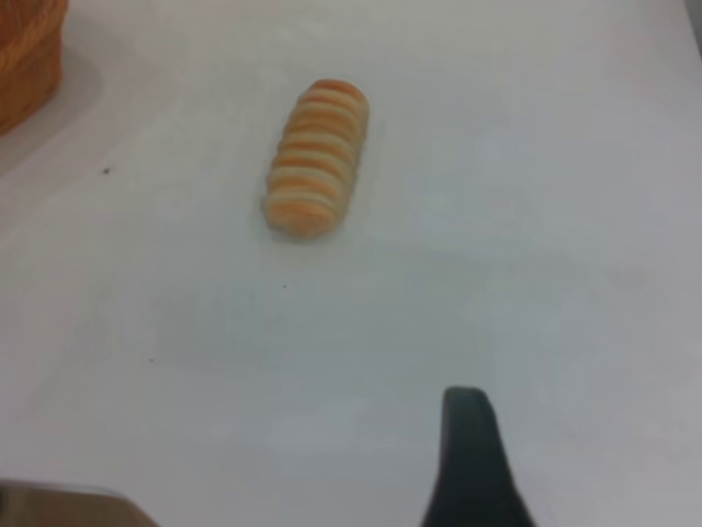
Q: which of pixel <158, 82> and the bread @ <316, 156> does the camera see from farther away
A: The farther one is pixel <158, 82>.
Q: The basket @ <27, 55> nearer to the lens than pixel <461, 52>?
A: yes
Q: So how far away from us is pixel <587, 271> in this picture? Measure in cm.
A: The depth is 49.4 cm.
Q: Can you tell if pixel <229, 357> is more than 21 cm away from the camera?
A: yes
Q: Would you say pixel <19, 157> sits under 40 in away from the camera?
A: yes
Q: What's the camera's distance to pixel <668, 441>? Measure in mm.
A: The camera is 430 mm from pixel <668, 441>.
